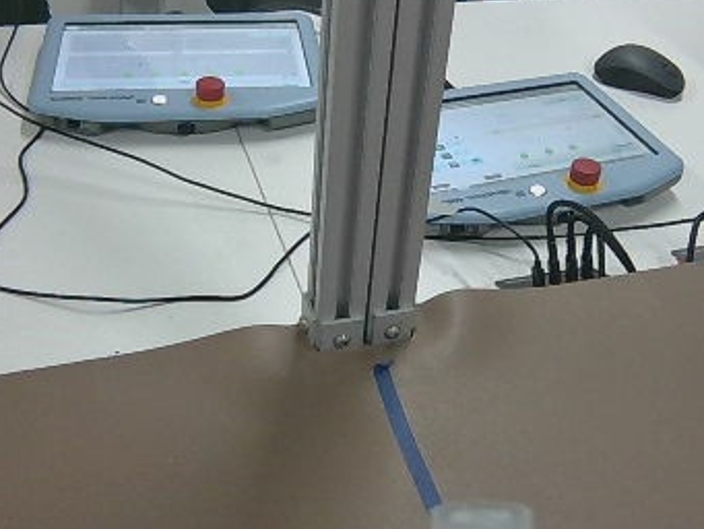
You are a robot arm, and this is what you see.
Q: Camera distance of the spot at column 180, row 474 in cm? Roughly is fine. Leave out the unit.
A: 51
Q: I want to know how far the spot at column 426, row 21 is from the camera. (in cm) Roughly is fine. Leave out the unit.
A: 47
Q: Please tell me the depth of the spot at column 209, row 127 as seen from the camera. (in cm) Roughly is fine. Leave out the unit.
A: 97
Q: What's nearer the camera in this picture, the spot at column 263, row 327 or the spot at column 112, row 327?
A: spot at column 263, row 327
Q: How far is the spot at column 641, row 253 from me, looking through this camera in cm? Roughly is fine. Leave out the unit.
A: 86
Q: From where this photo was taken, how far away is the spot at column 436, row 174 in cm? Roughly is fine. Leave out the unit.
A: 90
